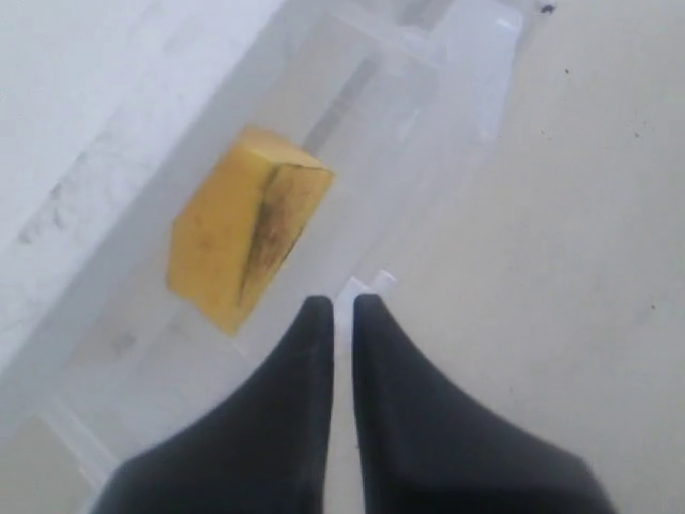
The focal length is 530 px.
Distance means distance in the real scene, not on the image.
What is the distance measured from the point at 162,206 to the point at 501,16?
0.343 m

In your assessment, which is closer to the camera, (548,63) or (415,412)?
(415,412)

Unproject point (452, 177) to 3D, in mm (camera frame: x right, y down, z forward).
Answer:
(78, -39, 369)

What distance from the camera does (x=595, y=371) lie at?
0.312 m

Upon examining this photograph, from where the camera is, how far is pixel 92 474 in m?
0.348

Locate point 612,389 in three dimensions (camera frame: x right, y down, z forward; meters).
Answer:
(0.157, 0.090, 0.307)

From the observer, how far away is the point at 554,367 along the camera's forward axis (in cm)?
31.6

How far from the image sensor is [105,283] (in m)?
0.140

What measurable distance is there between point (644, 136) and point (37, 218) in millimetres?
356

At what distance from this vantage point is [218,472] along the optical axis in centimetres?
5.7

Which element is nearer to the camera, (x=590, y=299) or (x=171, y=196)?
(x=171, y=196)

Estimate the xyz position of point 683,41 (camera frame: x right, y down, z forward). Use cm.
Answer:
(23.6, -13.2, 36.5)

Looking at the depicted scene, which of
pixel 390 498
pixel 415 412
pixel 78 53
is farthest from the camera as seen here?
pixel 78 53

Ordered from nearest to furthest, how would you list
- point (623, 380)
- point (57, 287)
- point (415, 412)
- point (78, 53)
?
point (415, 412), point (57, 287), point (78, 53), point (623, 380)

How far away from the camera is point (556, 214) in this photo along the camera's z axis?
34.6cm

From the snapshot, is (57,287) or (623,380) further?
(623,380)

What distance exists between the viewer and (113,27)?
0.150 meters

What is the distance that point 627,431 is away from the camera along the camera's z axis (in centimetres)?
29.9

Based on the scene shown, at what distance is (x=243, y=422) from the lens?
73mm

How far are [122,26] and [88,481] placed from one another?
313mm

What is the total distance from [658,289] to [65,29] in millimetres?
330

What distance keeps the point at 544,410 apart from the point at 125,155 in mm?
275
